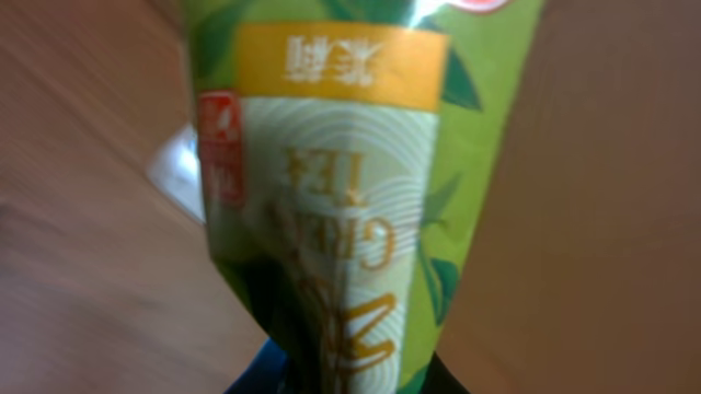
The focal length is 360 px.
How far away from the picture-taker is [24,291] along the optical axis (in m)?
0.274

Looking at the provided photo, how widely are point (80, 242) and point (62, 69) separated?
0.545 ft

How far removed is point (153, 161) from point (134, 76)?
0.313ft

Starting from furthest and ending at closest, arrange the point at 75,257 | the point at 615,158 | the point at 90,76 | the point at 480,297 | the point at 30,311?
the point at 480,297 → the point at 615,158 → the point at 90,76 → the point at 75,257 → the point at 30,311

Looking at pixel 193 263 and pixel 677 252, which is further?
pixel 677 252

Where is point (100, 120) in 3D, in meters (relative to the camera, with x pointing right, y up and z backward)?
(-0.238, 0.072, -0.340)

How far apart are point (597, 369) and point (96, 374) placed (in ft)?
1.954

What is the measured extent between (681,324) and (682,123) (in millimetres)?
238

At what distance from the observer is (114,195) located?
330 millimetres

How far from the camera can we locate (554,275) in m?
0.442

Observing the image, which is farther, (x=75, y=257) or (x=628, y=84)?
(x=628, y=84)

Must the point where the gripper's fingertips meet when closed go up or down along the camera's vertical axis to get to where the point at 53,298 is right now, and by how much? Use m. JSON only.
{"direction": "down", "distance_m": 0.048}

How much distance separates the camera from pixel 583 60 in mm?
352

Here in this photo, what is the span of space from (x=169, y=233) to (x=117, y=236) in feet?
0.144

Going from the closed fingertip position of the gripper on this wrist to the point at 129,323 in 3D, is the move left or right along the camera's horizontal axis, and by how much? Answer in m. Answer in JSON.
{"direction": "left", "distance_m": 0.191}

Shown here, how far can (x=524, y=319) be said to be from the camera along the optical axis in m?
0.496

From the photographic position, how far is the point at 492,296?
0.497 metres

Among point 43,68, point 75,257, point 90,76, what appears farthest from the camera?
point 90,76

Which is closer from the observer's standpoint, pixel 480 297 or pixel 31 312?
pixel 31 312

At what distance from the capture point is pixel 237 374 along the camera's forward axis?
0.352 metres

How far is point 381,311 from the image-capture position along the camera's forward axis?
6.1 centimetres

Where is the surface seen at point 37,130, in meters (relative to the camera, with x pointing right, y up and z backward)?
(-0.270, 0.056, -0.307)

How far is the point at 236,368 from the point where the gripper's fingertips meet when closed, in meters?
0.313

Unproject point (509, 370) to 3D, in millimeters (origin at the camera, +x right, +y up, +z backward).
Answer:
(260, -281, -565)

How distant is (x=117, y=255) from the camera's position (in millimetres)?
319

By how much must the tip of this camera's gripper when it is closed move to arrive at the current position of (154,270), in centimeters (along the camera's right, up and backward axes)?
(-18.1, -3.7, -23.9)

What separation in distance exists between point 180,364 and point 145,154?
206mm
